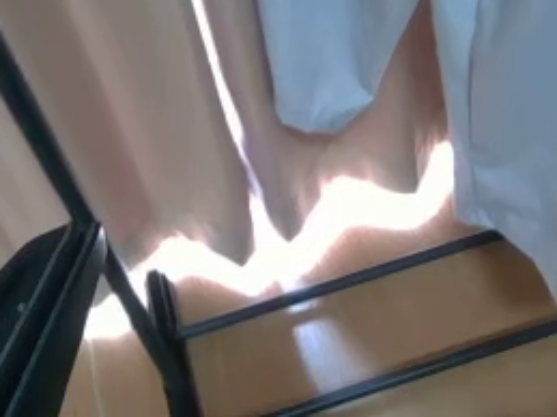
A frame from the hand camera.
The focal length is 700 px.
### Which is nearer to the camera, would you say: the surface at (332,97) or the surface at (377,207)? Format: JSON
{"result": "surface at (332,97)"}

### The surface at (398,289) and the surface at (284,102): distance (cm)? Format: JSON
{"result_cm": 31.2}

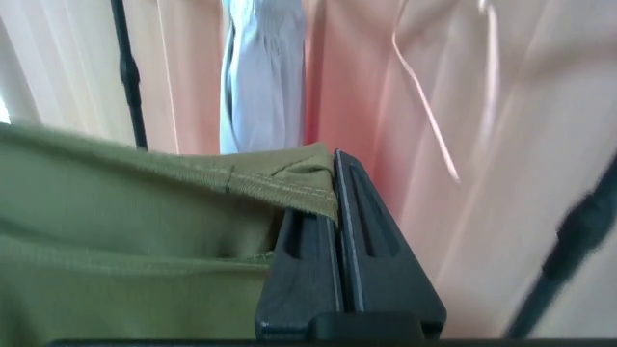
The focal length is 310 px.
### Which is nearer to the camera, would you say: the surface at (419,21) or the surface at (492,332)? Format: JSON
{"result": "surface at (419,21)"}

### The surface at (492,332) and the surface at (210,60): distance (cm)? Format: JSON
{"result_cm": 75.4}

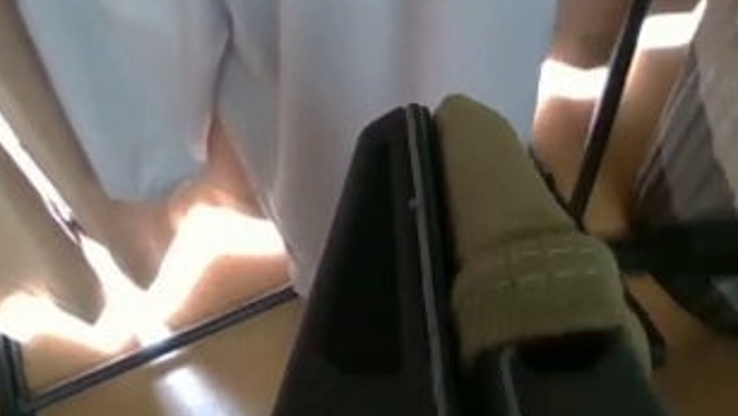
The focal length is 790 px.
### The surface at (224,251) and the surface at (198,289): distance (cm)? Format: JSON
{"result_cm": 6.3}

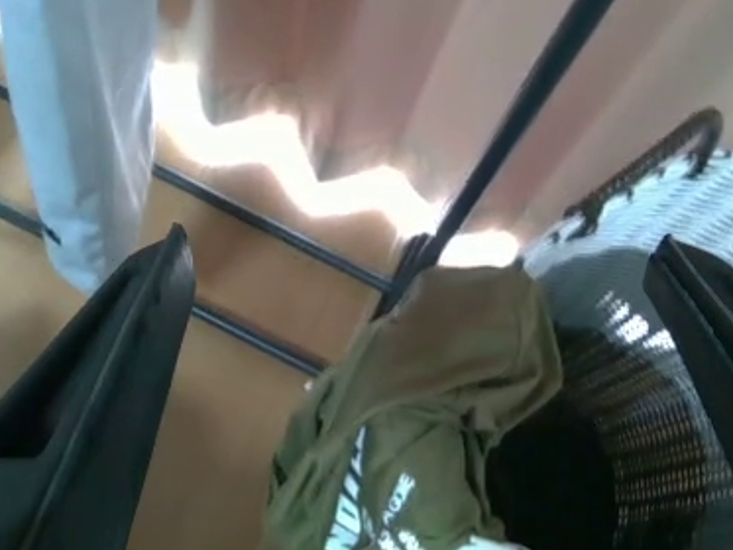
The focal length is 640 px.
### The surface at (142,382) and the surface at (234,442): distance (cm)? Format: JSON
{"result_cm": 66.2}

